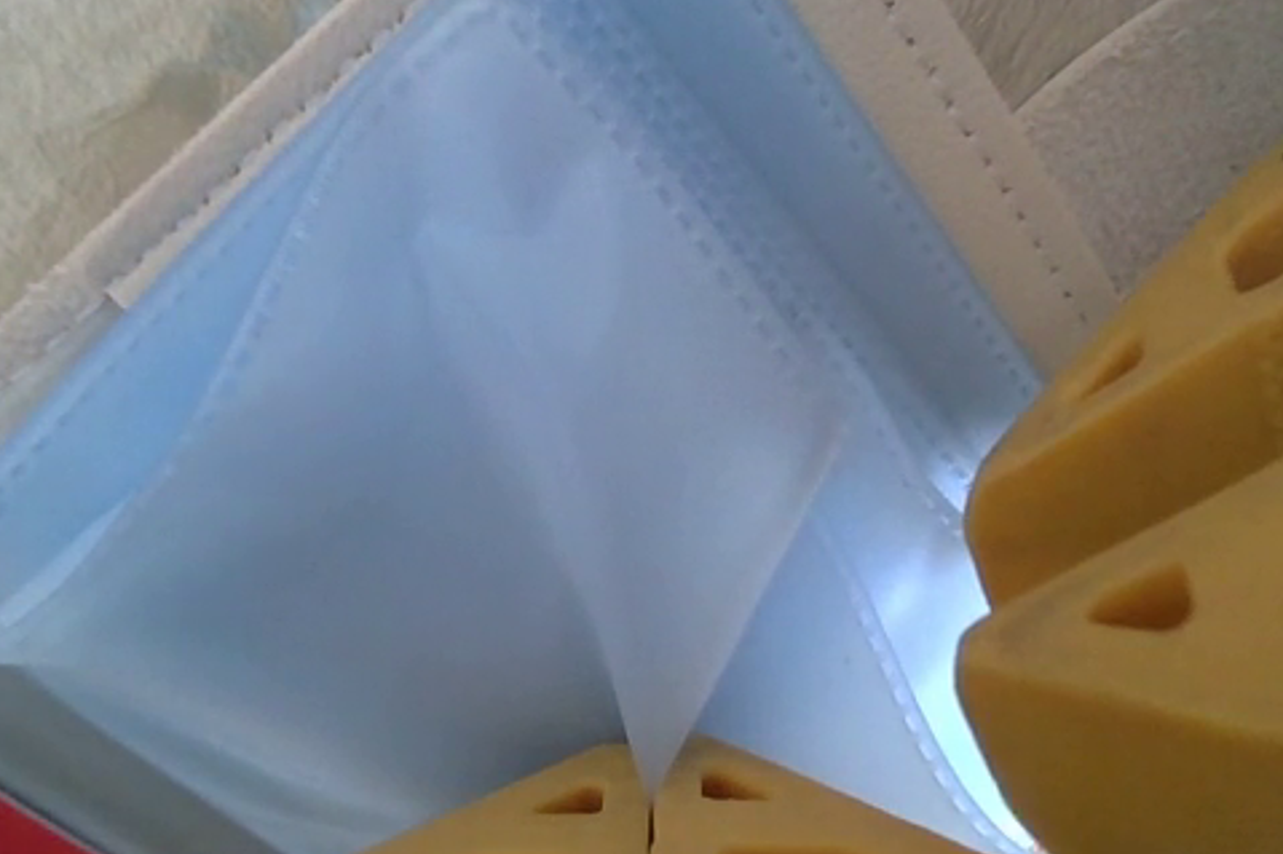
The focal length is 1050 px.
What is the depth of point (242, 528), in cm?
7.3
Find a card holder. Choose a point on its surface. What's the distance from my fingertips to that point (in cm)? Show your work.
Where the fingertips would meet: at (646, 786), depth ≈ 9.4 cm
Card holder: at (579, 386), depth ≈ 7.7 cm
Forward = object depth - fingertip depth = 7.7 - 9.4 = -1.7 cm
Right of the fingertips ≈ -0.5 cm
Down from the fingertips ≈ -3.6 cm
Straight-line distance = √(forward² + right² + down²) = √((-1.7)² + (-0.5)² + (-3.6)²) = 4.0 cm
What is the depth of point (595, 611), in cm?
8.2
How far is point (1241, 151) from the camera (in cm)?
9.8
